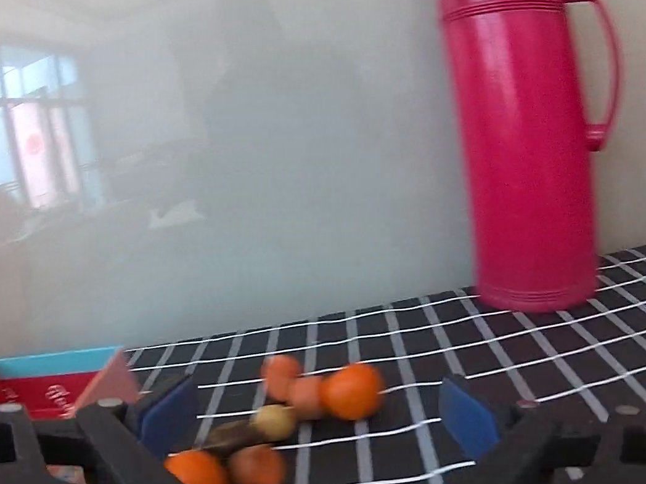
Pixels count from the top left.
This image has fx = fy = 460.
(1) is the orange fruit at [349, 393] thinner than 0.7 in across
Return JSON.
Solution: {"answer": false}
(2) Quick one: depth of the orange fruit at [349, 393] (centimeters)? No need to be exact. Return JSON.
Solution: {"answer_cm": 29}
